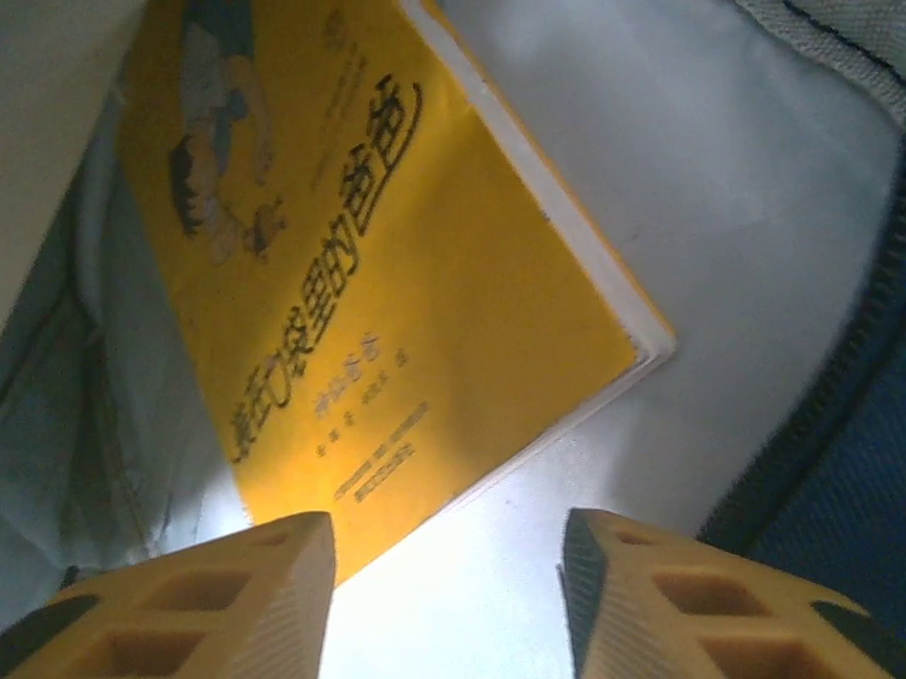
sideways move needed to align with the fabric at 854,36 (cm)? Right: 6.7 cm
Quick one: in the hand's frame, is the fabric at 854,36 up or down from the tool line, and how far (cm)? Up: 7.6 cm
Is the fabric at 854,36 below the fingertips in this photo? No
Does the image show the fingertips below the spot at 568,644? No
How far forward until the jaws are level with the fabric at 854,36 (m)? About 0.038 m
